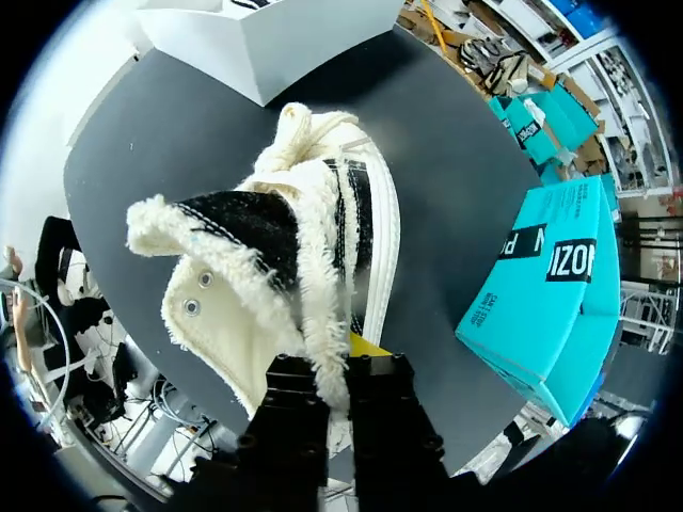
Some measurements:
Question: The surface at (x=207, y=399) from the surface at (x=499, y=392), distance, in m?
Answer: 0.501m

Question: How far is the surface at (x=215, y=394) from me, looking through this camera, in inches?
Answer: The surface at (x=215, y=394) sits about 8.8in away.

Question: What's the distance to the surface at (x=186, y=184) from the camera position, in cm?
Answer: Somewhere near 21.4cm.

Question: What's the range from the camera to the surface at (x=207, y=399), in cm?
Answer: It's about 22.2cm away.

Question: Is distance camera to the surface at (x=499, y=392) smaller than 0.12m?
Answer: No.

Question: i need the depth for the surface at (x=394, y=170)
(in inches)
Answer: It's 9.8in away.

